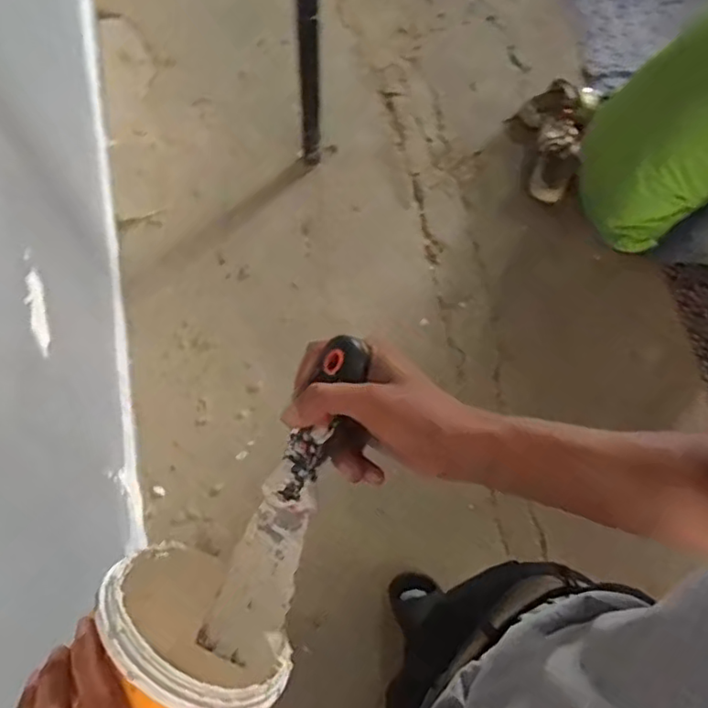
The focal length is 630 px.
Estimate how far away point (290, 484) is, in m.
0.374
